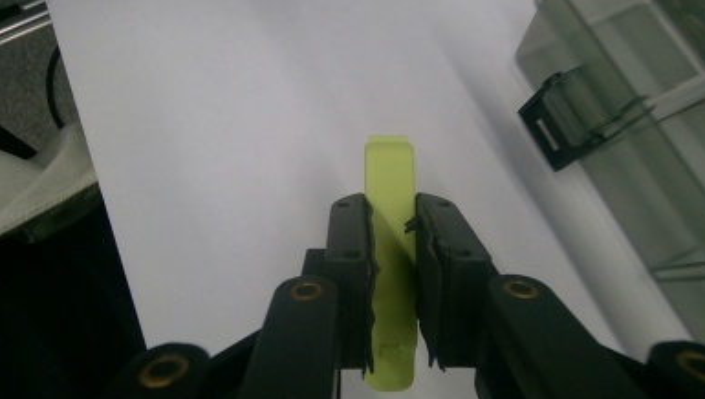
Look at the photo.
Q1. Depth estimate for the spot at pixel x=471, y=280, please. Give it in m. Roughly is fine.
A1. 0.07

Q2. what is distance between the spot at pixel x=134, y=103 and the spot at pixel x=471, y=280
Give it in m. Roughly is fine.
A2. 0.16

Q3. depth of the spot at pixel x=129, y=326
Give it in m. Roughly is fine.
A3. 0.19

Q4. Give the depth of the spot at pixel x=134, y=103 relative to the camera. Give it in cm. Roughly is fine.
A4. 17

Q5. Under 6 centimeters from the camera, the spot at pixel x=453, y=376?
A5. Nope.

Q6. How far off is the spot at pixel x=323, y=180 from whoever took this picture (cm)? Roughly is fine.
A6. 15

